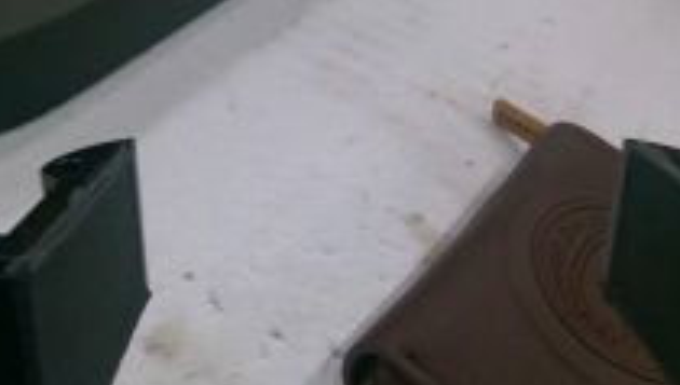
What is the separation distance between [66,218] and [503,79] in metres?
0.195

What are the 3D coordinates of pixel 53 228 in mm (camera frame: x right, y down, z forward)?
(-33, 4, 79)

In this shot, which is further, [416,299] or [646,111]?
[646,111]

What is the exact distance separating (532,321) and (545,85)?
12.8 cm

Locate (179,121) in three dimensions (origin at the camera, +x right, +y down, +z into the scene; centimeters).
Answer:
(-4.7, -2.1, 20.2)

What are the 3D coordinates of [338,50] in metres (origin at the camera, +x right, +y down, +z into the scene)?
(-0.001, -0.049, 0.239)

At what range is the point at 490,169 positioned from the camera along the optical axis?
21.6 centimetres

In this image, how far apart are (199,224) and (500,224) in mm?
75

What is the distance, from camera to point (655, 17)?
303 millimetres

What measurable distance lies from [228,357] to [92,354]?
72mm

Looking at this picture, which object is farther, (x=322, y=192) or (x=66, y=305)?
(x=322, y=192)

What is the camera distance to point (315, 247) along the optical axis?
0.182 metres

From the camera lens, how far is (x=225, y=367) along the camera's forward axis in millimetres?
155

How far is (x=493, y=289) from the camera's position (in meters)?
0.151

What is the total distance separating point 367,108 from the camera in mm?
223

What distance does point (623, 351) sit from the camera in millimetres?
146

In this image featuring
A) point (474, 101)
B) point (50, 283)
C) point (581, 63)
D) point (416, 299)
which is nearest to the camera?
point (50, 283)

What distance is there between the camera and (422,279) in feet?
0.505

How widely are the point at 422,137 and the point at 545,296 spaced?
8.0 centimetres

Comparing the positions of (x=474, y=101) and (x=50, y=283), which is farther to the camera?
(x=474, y=101)

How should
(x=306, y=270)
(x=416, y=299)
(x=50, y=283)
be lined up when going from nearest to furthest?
(x=50, y=283) → (x=416, y=299) → (x=306, y=270)

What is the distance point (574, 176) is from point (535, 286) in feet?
0.133

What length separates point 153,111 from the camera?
20.2 cm
